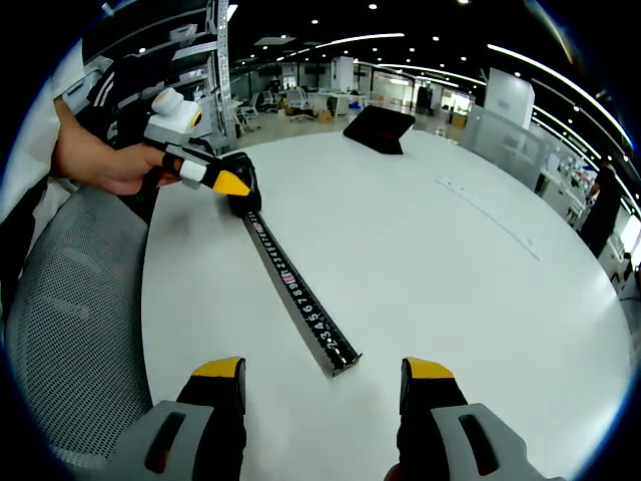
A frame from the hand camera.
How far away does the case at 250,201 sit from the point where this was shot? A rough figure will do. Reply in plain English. The case at 250,201 appears at a camera distance of 292 millimeters.
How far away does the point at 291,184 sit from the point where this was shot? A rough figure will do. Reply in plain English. The point at 291,184 appears at a camera distance of 373 millimeters.
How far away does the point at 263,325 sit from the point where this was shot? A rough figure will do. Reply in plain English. The point at 263,325 appears at a camera distance of 178 millimeters.
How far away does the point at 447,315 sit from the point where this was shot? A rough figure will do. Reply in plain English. The point at 447,315 appears at a camera distance of 182 millimeters.
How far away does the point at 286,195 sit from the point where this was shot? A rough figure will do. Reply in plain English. The point at 286,195 appears at a camera distance of 343 millimeters.
